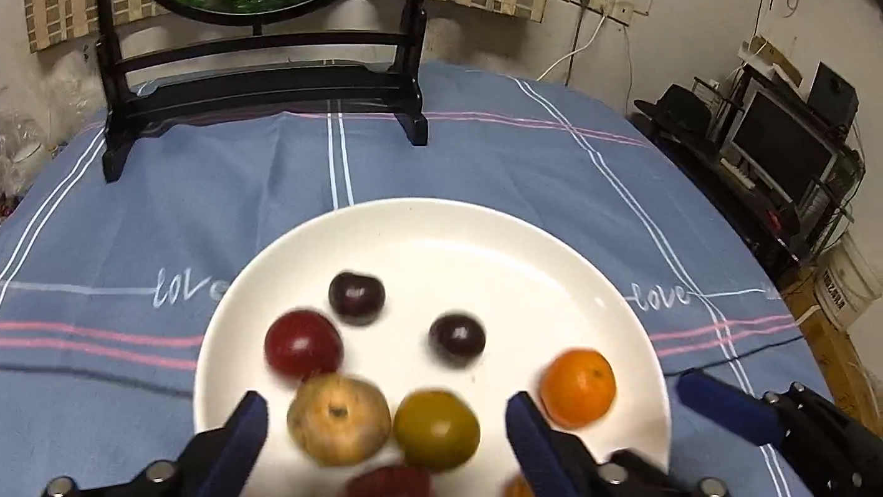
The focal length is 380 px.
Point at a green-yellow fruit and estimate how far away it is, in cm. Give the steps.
Location: (435, 429)
Edges: (393, 430), (480, 430)
Size in pixels = 480 - 393 = 87 px
Physical size ≈ 3.7 cm
Distance from the camera = focal length * physical size / size in pixels = 380 * 3.7 / 87 = 16.2 cm
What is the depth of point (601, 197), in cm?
34.5
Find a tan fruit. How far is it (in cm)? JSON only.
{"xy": [338, 419], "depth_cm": 15.4}
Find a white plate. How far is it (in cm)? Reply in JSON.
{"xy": [429, 235], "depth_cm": 25.6}
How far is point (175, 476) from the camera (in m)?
0.07
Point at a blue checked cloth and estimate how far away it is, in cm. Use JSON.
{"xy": [135, 223], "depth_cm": 26.6}
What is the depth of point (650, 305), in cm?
26.0
